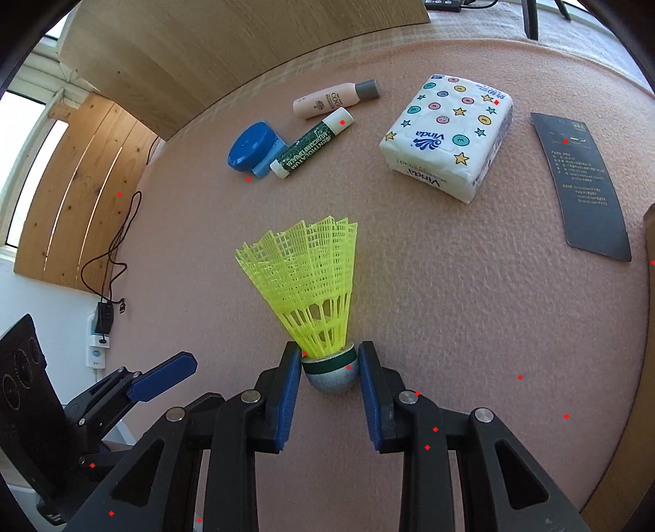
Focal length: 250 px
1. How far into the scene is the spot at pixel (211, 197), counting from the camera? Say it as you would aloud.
Twenty-three centimetres
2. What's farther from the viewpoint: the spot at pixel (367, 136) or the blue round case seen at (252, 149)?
The blue round case seen at (252, 149)
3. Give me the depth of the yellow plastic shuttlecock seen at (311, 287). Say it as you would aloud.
Eleven centimetres
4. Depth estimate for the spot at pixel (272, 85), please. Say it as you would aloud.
Twenty-four centimetres
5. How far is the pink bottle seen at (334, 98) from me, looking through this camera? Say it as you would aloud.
Sixteen centimetres
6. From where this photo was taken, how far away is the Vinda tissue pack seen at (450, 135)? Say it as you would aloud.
Nine centimetres
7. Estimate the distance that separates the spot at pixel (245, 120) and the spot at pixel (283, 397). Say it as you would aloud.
Twenty-nine centimetres
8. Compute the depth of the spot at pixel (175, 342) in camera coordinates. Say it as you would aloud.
Twenty-two centimetres
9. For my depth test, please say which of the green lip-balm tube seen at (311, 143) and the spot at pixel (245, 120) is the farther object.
The spot at pixel (245, 120)
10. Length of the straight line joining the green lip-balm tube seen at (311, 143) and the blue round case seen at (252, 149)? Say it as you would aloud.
Five centimetres
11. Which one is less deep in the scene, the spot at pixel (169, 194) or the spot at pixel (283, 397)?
The spot at pixel (283, 397)
